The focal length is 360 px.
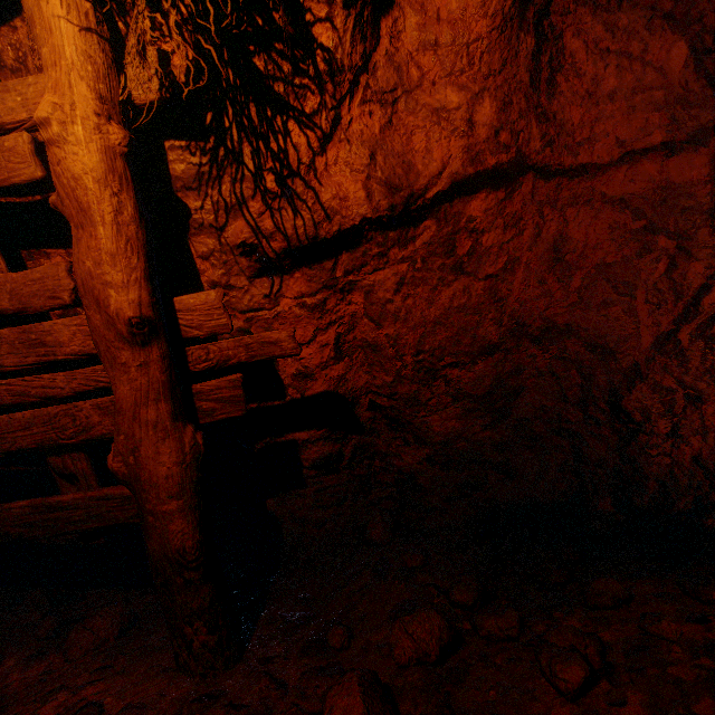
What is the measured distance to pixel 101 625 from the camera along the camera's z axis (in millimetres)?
2283

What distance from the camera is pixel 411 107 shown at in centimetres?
221

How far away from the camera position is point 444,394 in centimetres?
264

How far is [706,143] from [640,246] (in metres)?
0.67

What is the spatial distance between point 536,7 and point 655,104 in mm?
956

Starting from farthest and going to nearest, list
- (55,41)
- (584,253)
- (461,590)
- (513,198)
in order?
(584,253) → (513,198) → (461,590) → (55,41)

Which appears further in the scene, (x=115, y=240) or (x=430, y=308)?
(x=430, y=308)

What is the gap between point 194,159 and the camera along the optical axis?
2.22 meters

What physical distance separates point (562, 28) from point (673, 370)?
2.35 meters

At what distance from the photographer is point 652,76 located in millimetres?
2234

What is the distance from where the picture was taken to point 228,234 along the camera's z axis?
234cm

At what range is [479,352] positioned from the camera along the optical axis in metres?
2.54

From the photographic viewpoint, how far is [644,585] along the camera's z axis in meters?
2.00

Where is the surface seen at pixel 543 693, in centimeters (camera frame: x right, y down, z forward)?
(81, 145, 155)

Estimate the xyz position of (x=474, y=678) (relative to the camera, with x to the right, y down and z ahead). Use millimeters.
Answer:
(556, 1531, 1704)

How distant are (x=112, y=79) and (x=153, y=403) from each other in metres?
1.64

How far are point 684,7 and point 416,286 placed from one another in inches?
89.1

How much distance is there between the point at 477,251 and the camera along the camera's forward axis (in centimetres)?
235

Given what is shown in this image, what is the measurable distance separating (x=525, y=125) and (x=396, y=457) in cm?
247

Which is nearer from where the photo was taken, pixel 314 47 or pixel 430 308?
pixel 314 47

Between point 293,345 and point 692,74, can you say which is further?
point 692,74

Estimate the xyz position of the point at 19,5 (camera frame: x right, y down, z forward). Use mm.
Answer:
(-1957, -2041, 2070)

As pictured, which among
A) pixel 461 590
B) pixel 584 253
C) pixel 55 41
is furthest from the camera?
pixel 584 253
